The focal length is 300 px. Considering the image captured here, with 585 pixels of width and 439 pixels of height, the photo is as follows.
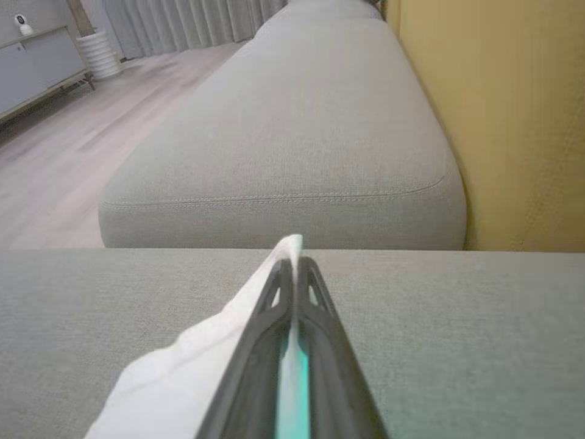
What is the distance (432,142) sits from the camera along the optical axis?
43.1 centimetres

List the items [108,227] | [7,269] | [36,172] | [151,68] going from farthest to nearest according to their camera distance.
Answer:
[151,68] > [36,172] > [108,227] > [7,269]

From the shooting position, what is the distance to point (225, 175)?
42.5 cm

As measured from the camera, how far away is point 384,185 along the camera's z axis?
0.378 m

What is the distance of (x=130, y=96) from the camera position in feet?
7.383

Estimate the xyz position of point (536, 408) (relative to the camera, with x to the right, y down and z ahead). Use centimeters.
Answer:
(12.1, 9.3, 13.7)

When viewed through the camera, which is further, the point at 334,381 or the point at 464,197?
the point at 464,197

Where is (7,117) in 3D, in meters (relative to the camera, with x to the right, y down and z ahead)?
(-1.853, -0.668, 1.921)

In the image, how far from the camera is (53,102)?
2555mm

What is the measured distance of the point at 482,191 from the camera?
1.228 ft

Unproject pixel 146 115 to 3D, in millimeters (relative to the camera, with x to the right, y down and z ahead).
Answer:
(-875, -621, 1834)

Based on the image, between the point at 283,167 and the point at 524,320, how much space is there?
31.1 centimetres

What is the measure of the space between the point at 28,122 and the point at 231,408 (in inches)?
117.70

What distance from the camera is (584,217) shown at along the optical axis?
280 millimetres

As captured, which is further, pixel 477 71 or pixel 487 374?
pixel 477 71

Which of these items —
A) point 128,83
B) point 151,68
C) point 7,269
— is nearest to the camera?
point 7,269

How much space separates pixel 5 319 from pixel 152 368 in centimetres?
17.3

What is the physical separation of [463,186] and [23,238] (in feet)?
4.410

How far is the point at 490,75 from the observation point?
355mm

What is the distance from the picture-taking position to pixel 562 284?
0.659 ft

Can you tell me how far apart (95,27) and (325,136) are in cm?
353.0

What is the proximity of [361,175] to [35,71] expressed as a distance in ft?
8.985

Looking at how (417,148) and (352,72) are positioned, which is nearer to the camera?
(417,148)
